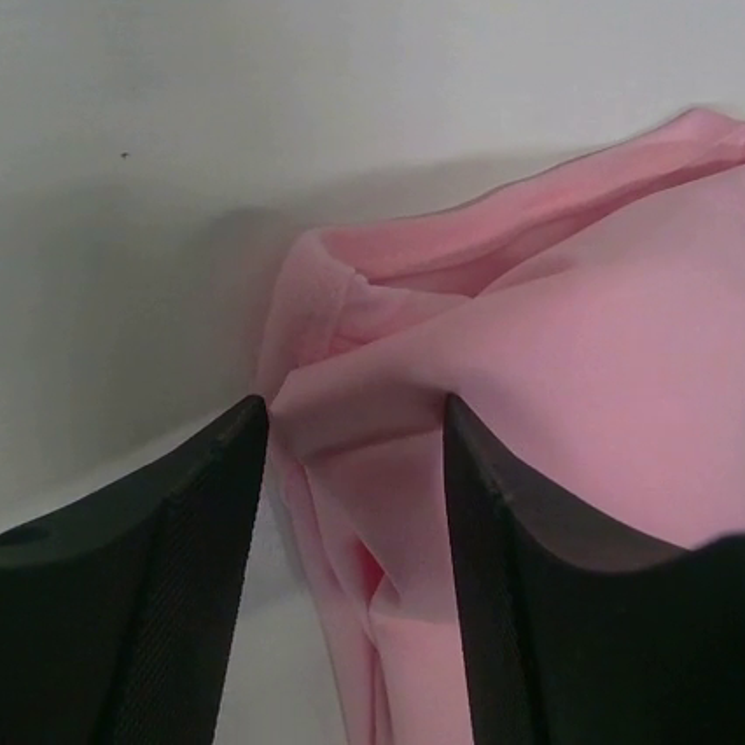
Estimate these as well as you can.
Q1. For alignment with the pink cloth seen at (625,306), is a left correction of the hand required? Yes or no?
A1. no

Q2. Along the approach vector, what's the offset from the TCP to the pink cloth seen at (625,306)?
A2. around 0.026 meters

